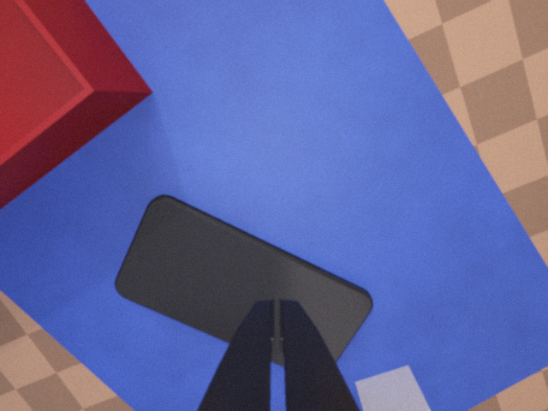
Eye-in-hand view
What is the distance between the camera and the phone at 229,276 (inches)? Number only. 9.0
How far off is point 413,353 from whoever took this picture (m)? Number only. 0.254
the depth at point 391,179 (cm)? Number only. 21.8
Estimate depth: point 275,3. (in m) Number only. 0.191
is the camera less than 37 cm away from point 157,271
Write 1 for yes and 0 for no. 1
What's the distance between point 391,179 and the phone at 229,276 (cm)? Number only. 11.6
